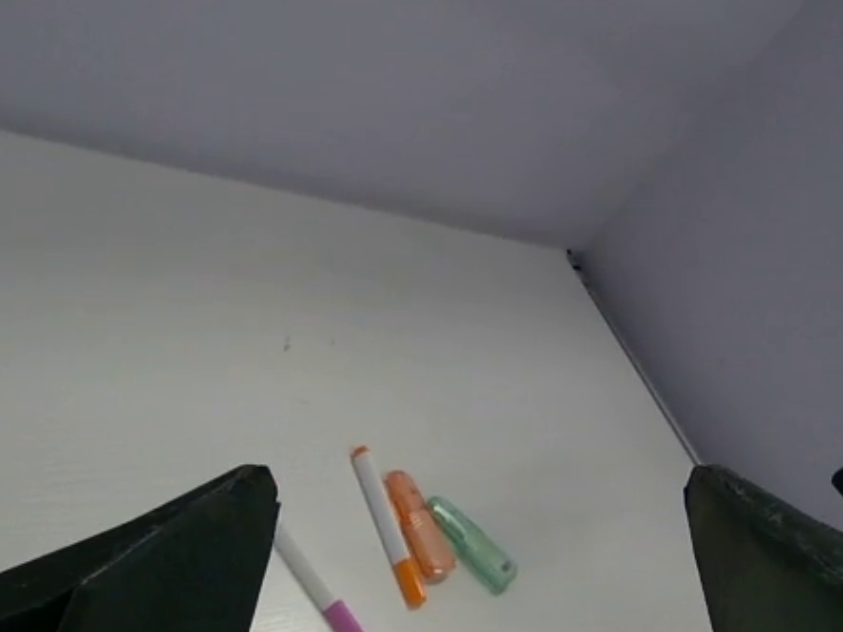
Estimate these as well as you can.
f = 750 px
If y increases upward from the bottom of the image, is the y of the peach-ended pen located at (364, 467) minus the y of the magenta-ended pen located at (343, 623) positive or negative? Positive.
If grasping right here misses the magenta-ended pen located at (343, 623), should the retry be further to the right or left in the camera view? Left.
